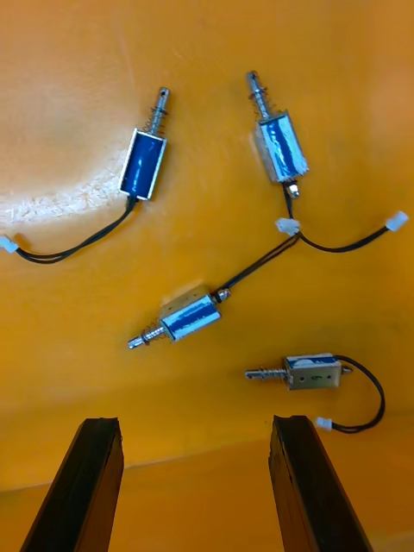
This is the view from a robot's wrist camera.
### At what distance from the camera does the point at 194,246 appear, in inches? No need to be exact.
Depth: 7 in.

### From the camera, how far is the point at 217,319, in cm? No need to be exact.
Depth: 19 cm.

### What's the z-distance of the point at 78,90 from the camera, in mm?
Estimated at 160 mm.

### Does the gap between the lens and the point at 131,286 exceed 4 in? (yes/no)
yes

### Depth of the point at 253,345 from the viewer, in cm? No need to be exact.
Maybe 20 cm.

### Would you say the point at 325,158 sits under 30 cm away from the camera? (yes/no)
yes

